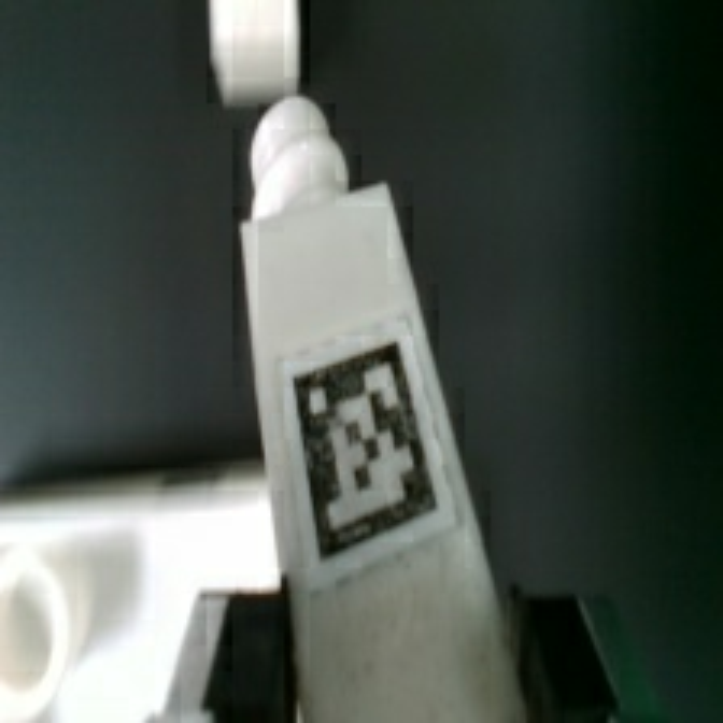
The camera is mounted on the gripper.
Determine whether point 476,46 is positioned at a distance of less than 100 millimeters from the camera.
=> no
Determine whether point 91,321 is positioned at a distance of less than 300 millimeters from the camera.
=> yes
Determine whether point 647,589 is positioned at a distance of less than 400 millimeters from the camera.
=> yes
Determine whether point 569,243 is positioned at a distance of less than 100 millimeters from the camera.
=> no
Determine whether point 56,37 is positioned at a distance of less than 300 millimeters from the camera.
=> yes
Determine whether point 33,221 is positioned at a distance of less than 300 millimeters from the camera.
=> yes
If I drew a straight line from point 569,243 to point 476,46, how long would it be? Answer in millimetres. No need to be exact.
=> 65 millimeters
